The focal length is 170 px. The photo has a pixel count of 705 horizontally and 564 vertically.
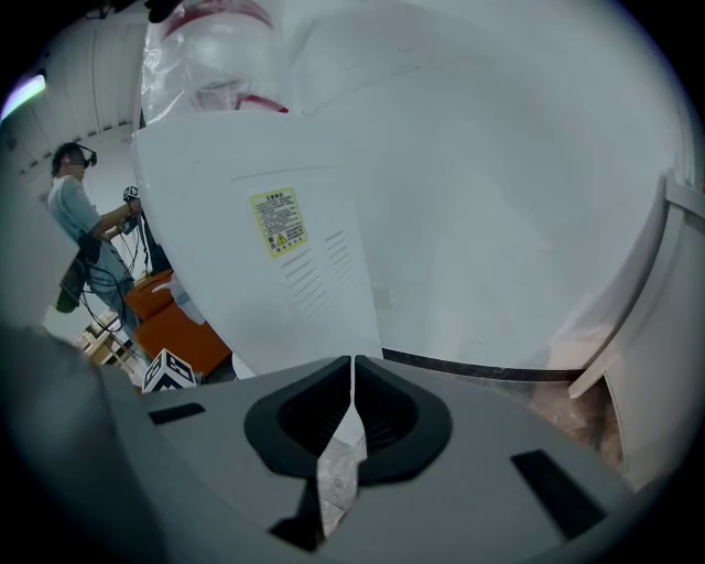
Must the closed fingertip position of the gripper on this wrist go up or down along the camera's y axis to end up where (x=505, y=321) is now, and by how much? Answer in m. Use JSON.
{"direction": "down", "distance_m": 0.061}

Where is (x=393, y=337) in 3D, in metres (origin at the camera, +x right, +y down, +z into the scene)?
(0.145, 0.211, 0.576)

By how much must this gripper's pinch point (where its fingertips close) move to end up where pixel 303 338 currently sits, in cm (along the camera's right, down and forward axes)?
(-5.9, 2.5, 9.9)

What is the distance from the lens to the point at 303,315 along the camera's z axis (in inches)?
8.00

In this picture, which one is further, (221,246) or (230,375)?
(230,375)

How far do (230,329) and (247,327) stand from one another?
1.7 cm

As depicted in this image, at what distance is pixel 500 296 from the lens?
33.5cm

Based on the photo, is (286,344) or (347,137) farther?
(347,137)

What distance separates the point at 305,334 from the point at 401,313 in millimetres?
361

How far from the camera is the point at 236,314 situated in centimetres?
13.4

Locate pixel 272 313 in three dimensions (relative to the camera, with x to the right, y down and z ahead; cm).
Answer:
(-8.7, 3.6, 16.6)

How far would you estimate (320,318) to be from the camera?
228 mm

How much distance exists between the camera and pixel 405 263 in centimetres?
41.0

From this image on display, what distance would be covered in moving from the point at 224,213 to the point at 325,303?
16.6 cm

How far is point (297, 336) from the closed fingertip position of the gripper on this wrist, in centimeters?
11.4

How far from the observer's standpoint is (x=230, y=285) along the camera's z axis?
0.127 metres

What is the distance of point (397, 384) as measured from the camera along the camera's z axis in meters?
0.070

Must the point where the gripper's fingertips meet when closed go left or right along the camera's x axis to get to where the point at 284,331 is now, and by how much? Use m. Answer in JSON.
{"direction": "left", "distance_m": 0.074}

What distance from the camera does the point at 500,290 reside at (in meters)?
0.327

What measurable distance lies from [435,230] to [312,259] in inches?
10.99

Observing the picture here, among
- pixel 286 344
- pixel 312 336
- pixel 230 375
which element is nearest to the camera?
pixel 286 344

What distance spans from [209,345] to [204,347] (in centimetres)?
2.9

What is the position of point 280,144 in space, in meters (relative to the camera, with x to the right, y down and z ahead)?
(-0.078, -0.144, 0.140)

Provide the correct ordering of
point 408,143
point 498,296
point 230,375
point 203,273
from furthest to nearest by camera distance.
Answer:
point 230,375 > point 498,296 > point 408,143 > point 203,273

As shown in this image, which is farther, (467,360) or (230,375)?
(230,375)

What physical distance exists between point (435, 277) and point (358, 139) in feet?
1.206

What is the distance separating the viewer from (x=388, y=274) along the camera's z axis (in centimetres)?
44.9
